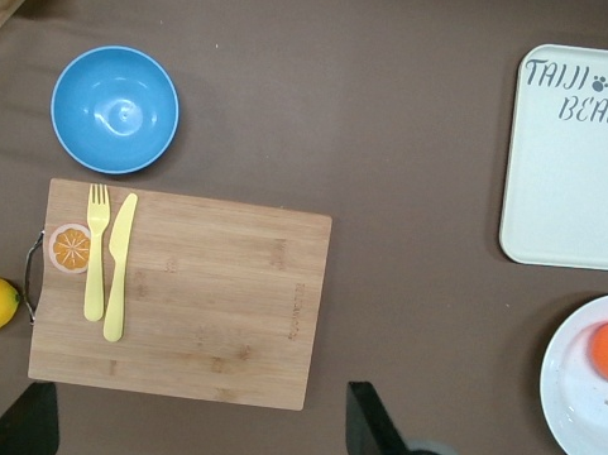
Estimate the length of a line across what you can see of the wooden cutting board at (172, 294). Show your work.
True span ≈ 32.5 cm
Opposite edges: (43, 278), (318, 312)
Apparent span = √((318 − 43)² + (312 − 278)²) = 277 px
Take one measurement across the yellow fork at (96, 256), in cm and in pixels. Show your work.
True span ≈ 15.7 cm
Opposite edges: (94, 320), (99, 185)
Apparent span = √((99 − 94)² + (320 − 185)²) = 135 px
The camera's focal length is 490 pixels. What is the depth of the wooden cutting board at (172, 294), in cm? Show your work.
Distance = focal length × true span / apparent span = 490 × 32.5 / 277 = 57.5 cm
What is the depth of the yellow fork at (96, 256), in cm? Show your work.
Distance = focal length × true span / apparent span = 490 × 15.7 / 135 = 57.0 cm
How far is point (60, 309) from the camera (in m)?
0.570
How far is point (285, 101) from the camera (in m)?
0.580
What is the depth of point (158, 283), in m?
0.573
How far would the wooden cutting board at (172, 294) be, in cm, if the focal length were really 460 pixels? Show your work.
Distance = focal length × true span / apparent span = 460 × 32.5 / 277 = 54.0 cm
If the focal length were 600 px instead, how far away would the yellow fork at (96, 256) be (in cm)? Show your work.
Distance = focal length × true span / apparent span = 600 × 15.7 / 135 = 69.8 cm
